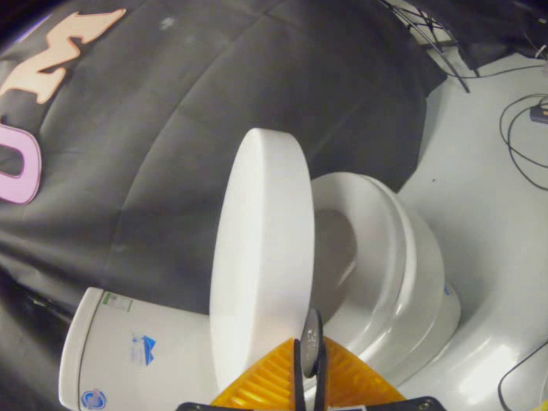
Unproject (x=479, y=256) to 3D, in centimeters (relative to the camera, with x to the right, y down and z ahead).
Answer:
(36.3, 9.0, 34.1)

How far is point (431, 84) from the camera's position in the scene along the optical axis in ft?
1.973

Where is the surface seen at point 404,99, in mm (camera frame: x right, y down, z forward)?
(333, -346, 576)

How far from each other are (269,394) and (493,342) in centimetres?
40.8

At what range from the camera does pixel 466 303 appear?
1.043ft

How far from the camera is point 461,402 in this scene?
0.199 meters

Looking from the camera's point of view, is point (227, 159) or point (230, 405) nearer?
point (230, 405)

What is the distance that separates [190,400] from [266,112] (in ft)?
2.169

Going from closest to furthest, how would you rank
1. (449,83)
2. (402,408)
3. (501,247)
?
(402,408) < (501,247) < (449,83)

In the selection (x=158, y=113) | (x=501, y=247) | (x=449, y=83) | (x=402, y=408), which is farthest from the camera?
(x=449, y=83)

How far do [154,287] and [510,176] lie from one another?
0.904 m

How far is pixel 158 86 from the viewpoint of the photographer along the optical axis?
0.442 m

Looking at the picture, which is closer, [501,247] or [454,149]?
[501,247]

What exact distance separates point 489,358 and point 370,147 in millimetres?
580

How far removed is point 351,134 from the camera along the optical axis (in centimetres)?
57.3

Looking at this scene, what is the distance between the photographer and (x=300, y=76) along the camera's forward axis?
1.626ft

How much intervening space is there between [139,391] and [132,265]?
380 mm

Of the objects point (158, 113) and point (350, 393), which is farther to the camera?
point (158, 113)

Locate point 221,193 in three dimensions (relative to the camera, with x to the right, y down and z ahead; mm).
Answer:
(-117, -34, 569)

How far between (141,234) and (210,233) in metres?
0.175

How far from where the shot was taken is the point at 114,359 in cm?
32.1

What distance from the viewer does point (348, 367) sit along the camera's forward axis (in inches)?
3.44

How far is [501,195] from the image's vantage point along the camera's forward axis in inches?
13.45
